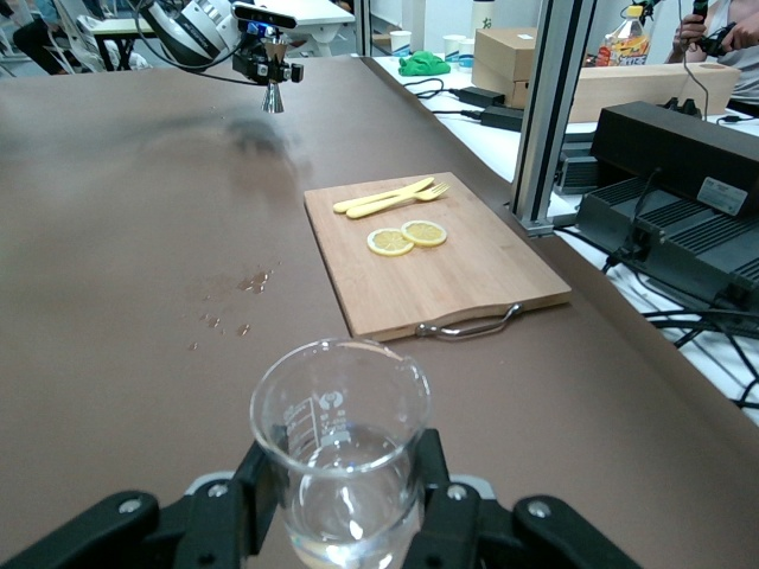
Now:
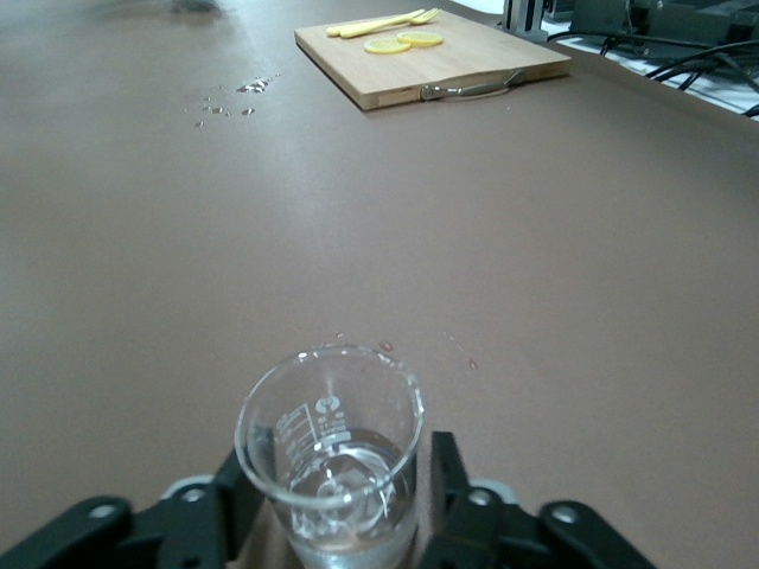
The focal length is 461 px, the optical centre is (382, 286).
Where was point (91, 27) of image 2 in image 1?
[114, 147]
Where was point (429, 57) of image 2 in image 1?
[430, 269]
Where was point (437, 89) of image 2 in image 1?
[432, 329]
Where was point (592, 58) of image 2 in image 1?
[593, 277]
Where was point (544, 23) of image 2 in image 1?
[552, 194]
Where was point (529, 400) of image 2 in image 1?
out of view
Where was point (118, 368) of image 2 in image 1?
out of view
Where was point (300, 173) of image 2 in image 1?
hidden
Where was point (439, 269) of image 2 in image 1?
out of view
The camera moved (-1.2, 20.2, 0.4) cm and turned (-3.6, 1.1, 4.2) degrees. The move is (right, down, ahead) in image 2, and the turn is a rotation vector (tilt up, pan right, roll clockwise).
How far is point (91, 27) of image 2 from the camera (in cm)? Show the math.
Same point in image 1: (114, 147)
Lens distortion: small
With the camera's turn undone = (114, 147) rotated by (3.6, -1.1, -4.2) degrees = (86, 134)
Shift in y = 134 - 27 = 107 px
Pixels from centre = 134 - 286 = -152 px
Depth = (focal length * move down - pixels from centre * move ahead) / shift = (461 * 20.2 - (-152) * 0.4) / 107 = (9312.2 - (-60.8)) / 107 = 9373 / 107 = 87.6 cm
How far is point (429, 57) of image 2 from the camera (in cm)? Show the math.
Same point in image 1: (430, 269)
Lens distortion: small
With the camera's turn undone = (430, 269) rotated by (3.6, -1.1, -4.2) degrees = (419, 237)
Shift in y = 237 - 57 = 180 px
Pixels from centre = 237 - 286 = -49 px
Depth = (focal length * move down - pixels from centre * move ahead) / shift = (461 * 20.2 - (-49) * 0.4) / 180 = (9312.2 - (-19.6)) / 180 = 9331.8 / 180 = 51.8 cm
